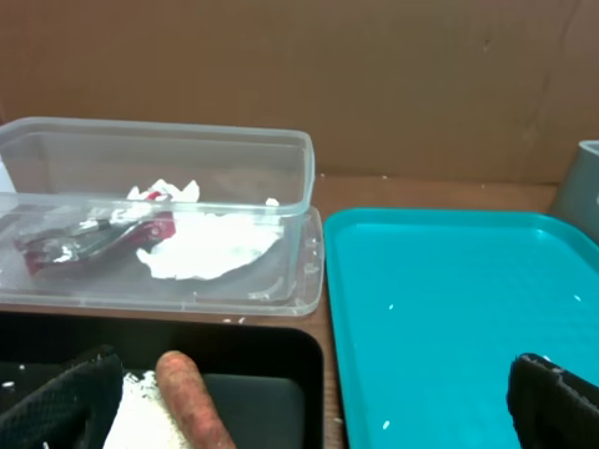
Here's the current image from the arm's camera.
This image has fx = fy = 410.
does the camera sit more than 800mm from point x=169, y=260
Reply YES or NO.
NO

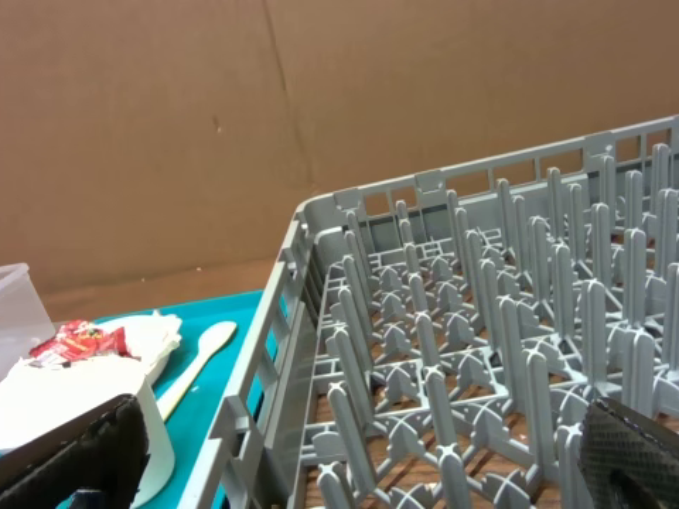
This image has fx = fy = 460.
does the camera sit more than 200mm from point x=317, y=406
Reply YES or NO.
YES

